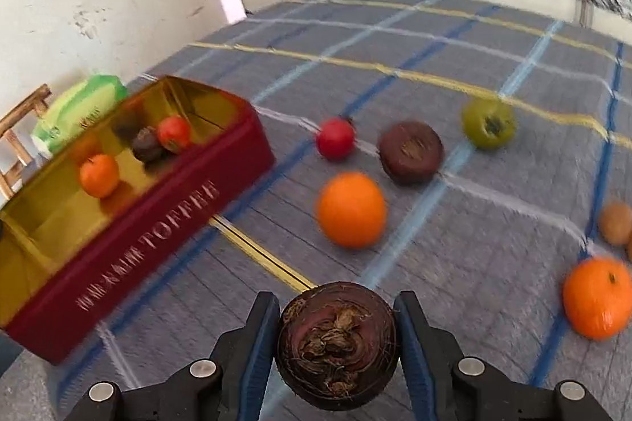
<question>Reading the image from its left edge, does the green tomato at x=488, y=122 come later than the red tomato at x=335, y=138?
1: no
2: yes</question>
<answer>2</answer>
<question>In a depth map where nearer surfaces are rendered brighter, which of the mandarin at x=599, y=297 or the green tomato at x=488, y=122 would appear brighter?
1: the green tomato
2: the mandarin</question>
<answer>2</answer>
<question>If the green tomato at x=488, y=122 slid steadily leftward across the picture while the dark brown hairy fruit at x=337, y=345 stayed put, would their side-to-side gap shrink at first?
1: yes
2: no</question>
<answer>1</answer>
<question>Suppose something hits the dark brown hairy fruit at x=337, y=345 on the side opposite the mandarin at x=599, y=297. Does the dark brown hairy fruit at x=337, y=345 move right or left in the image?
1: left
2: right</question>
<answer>2</answer>
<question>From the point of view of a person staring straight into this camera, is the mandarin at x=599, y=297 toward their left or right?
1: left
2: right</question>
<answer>1</answer>
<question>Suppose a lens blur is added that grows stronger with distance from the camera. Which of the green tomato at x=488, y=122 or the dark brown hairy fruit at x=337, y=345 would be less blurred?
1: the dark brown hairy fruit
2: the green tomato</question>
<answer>1</answer>
